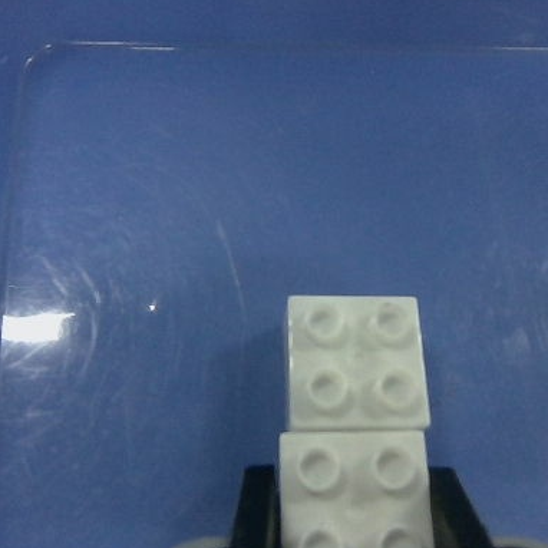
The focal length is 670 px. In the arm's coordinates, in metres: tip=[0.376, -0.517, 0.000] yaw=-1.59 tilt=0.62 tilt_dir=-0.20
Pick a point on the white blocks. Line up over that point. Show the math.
White blocks: at (353, 475)
Where the gripper would land: (347, 508)
Error right in the image ≈ -0.002 m
Error up in the image ≈ 0.003 m
Image right, in the arm's axes = (cos(yaw), sin(yaw)) = (cos(-1.59), sin(-1.59)) = (-0.019, -1.000)
Image up, in the arm's axes = (-sin(yaw), cos(yaw)) = (1.000, -0.019)
Move = error right * image right + error up * image up = -0.002 * (-0.019, -1.000) + 0.003 * (1.000, -0.019) = (0.003, 0.002) m
Target = tip + move = (0.376, -0.517) + (0.003, 0.002) = (0.379, -0.515) m
Distance to move = sqrt(0.003^2 + 0.002^2) = 0.004 m
Already lined up (within 0.02 m)? 0.004 < 0.02, so yes
